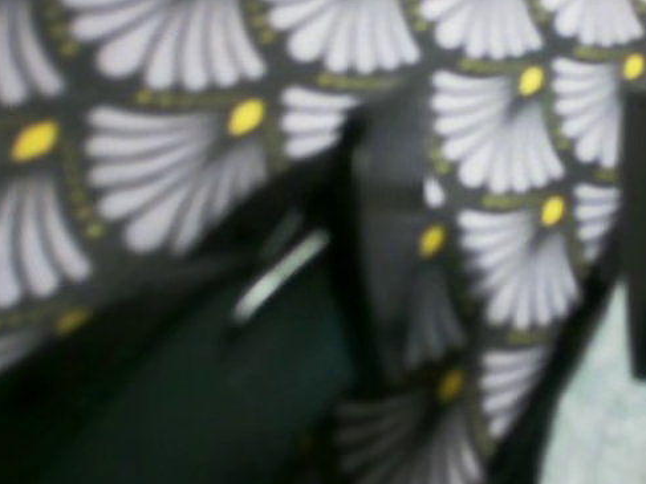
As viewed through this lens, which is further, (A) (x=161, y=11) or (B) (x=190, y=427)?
(A) (x=161, y=11)

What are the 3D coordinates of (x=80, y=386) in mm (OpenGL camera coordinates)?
(-19, -12, -70)

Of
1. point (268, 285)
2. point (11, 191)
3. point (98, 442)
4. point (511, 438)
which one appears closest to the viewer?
point (98, 442)

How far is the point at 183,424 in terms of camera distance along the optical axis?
7.7 cm

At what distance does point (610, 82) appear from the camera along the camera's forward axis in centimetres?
14.7

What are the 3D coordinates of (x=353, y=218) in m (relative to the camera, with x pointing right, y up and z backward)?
(0.004, 0.003, -0.095)

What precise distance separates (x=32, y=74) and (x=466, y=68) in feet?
0.233

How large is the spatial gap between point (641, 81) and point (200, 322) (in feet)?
0.381

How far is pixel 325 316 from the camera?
10.1 centimetres

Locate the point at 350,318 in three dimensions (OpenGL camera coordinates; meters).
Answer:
(0.004, -0.010, -0.104)

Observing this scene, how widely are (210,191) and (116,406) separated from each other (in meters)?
0.062

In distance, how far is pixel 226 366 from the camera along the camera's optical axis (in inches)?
3.28

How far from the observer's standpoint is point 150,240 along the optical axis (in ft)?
0.403

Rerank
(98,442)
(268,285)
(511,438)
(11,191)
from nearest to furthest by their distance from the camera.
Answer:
(98,442) < (268,285) < (11,191) < (511,438)

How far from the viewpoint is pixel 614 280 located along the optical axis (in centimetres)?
14.6

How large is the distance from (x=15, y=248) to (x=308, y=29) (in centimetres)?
5.5

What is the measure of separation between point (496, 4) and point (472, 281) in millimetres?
56

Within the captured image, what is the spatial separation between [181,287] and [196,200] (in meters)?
0.044

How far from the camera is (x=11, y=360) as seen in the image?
0.388 feet

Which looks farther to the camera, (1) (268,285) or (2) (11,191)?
(2) (11,191)

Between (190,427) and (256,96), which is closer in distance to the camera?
(190,427)

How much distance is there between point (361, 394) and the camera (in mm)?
132

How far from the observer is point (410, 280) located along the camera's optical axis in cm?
12.2
